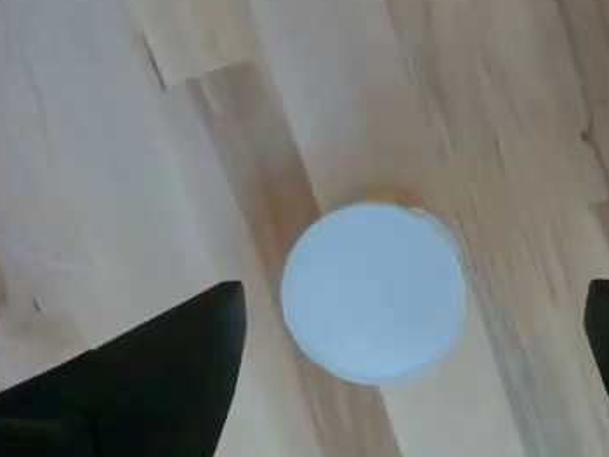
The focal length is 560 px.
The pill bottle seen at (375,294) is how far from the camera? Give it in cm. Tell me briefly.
13.4 centimetres from the camera.
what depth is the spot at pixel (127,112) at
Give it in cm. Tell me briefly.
Estimated at 20.5 centimetres.
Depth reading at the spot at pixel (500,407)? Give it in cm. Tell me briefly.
It's about 20.3 centimetres away.
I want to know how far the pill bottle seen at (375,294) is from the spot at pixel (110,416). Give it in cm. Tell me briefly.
I'd say 7.8 centimetres.
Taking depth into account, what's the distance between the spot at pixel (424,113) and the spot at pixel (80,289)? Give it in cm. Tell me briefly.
They're about 14.1 centimetres apart.
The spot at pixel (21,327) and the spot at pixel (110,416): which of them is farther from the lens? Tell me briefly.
The spot at pixel (21,327) is more distant.
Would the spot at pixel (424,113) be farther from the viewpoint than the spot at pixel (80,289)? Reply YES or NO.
NO.
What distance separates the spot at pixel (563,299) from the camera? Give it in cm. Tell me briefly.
19.2 centimetres.
